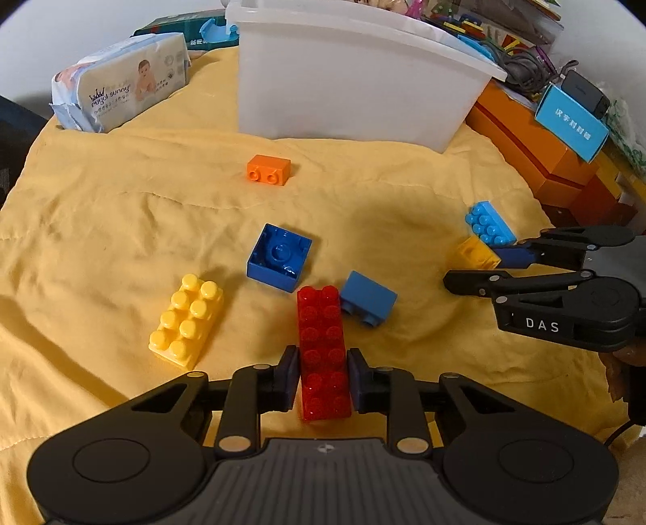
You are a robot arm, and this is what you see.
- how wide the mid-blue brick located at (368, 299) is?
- 3.2 cm.
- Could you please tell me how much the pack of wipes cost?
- I'm sorry, but the photo doesn't show what the wipes cost.
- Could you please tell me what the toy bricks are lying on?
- A yellow cloth.
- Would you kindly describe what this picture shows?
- Black gripper jaws hold a long red toy brick above a yellow cloth scattered with other colourful bricks, while a second black gripper reaches in from the right and a white plastic bin, a pack of wipes and assorted boxes sit behind.
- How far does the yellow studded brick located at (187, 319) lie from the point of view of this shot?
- 14.3 cm.
